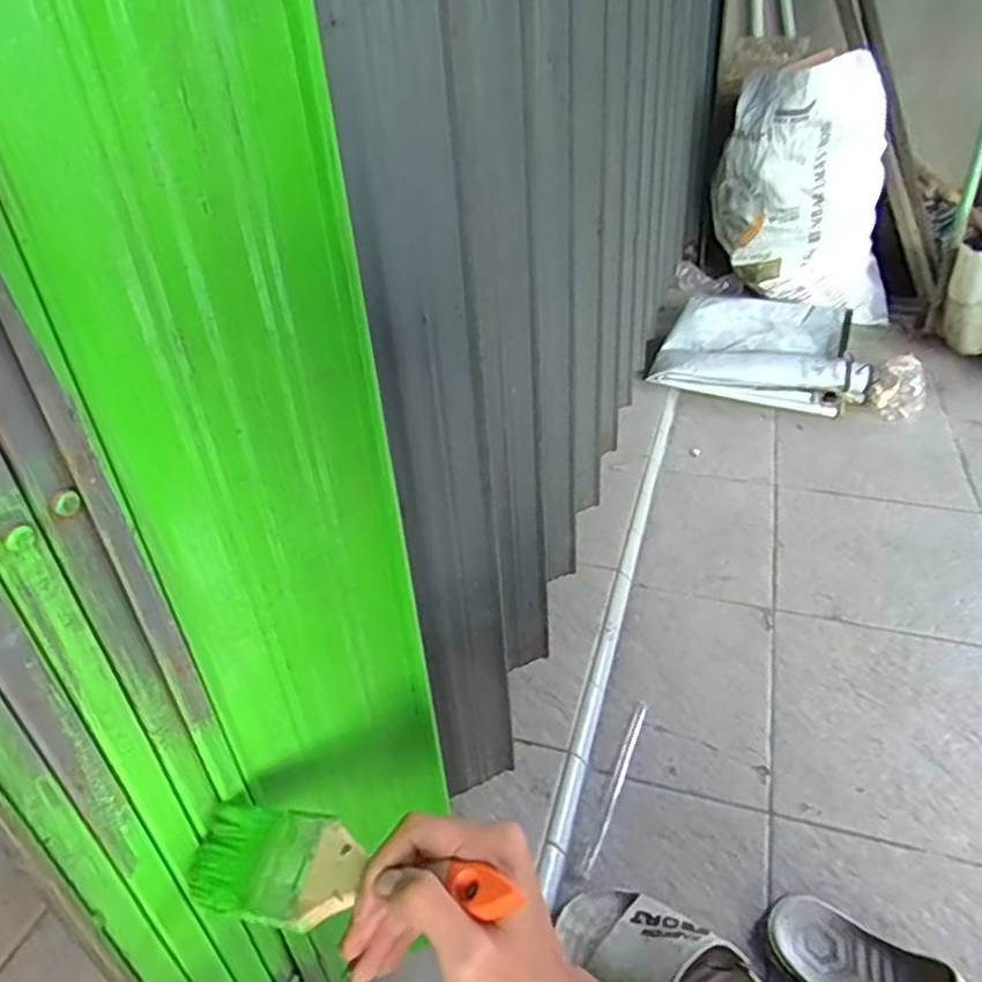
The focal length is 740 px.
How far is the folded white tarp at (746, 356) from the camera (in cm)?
146.9
